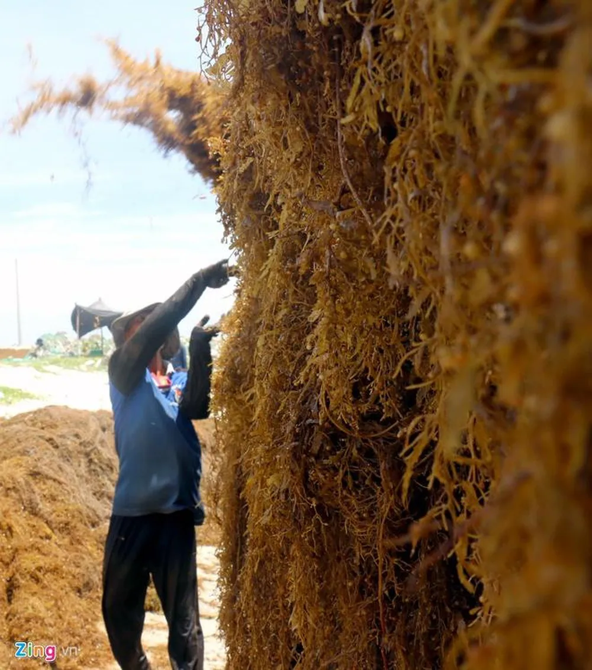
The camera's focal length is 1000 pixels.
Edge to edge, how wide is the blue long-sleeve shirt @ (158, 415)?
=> about 40cm
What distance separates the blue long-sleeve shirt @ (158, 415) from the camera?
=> about 436cm
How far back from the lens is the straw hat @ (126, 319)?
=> about 459cm
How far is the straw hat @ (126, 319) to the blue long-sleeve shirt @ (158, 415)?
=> about 51cm
